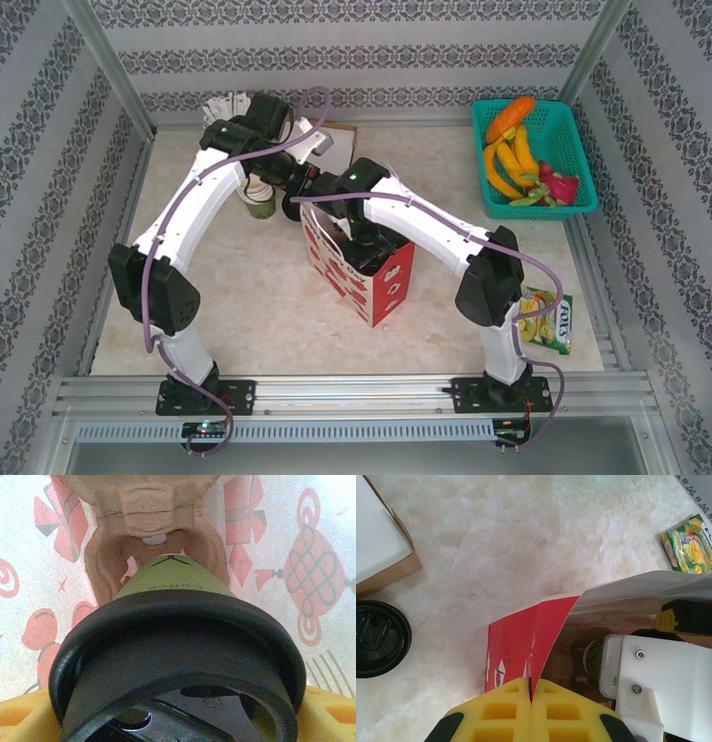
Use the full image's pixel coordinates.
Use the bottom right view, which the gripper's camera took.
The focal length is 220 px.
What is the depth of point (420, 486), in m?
0.322
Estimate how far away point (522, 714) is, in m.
0.064
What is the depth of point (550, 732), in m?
0.058
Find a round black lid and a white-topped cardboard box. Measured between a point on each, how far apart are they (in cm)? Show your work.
Round black lid: pixel (378, 636), depth ≈ 26.3 cm
White-topped cardboard box: pixel (375, 541), depth ≈ 25.6 cm
Offset in the image plane ≈ 11.3 cm
Depth offset = 26.3 - 25.6 = 0.7 cm
Straight-line distance = √(offset in the image plane² + depth offset²) = √(11.3² + 0.7²) = 11.3 cm
